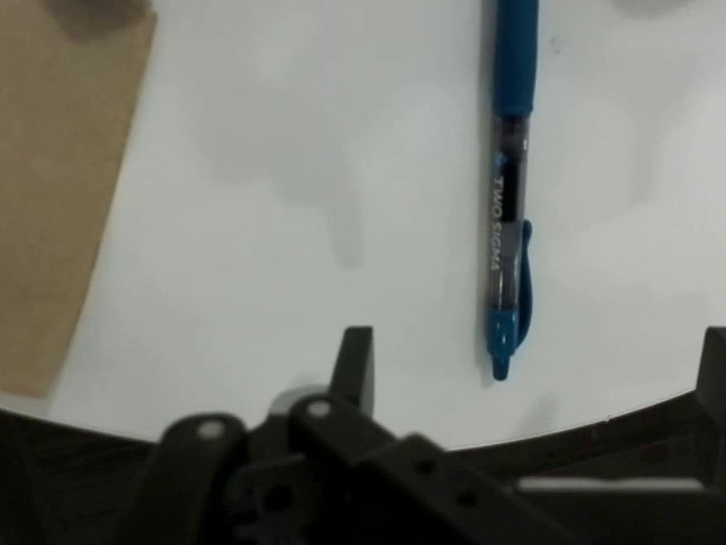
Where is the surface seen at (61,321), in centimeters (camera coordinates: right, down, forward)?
(-8.2, 1.4, 17.4)

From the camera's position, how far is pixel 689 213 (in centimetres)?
20.0

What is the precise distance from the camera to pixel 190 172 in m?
0.166

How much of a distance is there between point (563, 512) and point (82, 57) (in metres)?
0.143

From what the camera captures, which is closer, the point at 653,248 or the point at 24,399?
the point at 24,399

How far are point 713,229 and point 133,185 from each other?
18.8 centimetres

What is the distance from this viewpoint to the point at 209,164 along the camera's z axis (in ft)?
0.546

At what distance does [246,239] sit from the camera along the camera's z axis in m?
0.176

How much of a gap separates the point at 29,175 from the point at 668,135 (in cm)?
18.3

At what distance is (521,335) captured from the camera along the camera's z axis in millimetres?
204

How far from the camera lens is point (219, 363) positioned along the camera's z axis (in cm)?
19.0

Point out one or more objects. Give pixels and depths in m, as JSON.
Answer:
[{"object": "pen", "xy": [511, 71], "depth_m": 0.168}]

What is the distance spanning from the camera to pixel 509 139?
0.582ft

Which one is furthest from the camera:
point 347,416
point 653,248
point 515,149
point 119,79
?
point 653,248

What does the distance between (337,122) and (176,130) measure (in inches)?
1.63

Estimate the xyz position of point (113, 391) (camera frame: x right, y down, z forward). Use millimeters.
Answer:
(-74, 36, 188)

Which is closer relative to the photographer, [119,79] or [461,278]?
[119,79]

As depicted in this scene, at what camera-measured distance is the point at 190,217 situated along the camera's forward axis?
0.561ft
